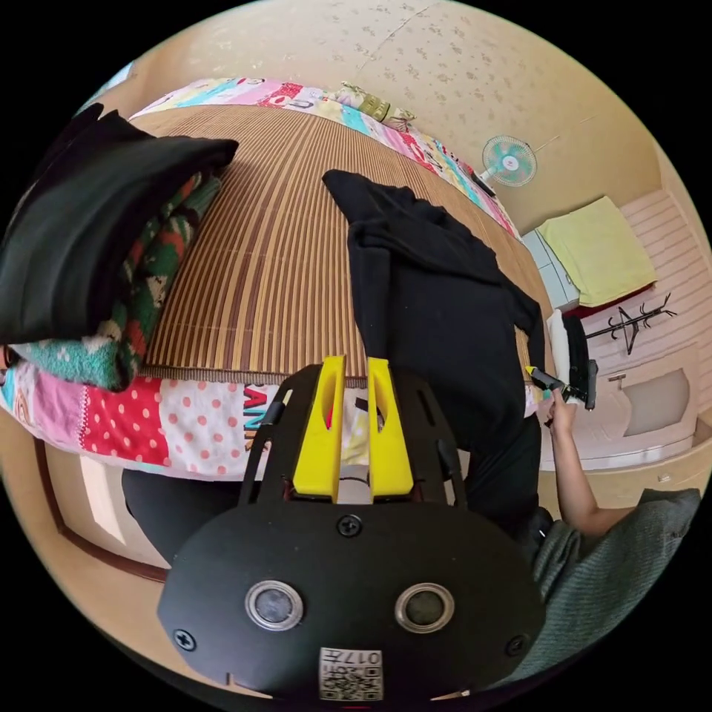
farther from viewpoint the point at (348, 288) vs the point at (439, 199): the point at (439, 199)
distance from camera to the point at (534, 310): 56 cm
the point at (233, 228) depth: 23 cm
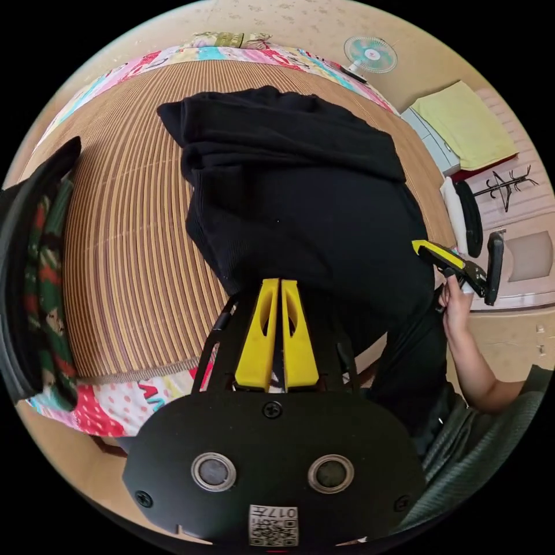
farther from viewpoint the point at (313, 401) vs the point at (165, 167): the point at (165, 167)
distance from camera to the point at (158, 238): 16 cm
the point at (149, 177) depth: 15 cm
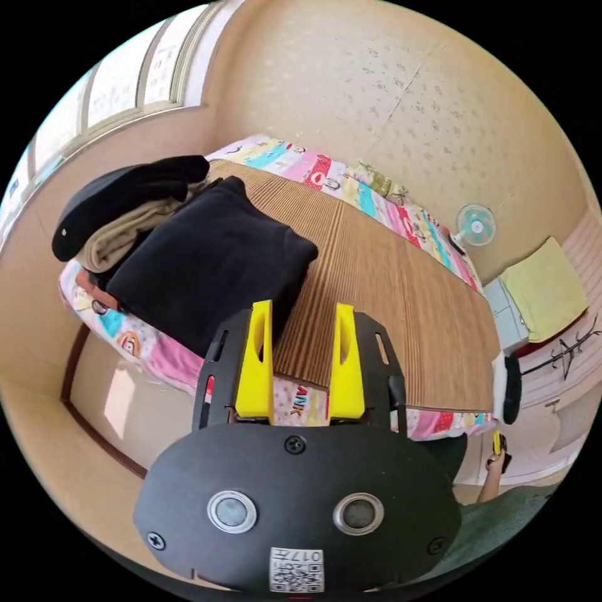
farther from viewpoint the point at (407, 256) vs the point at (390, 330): the point at (407, 256)
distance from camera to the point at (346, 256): 64 cm
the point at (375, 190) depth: 116 cm
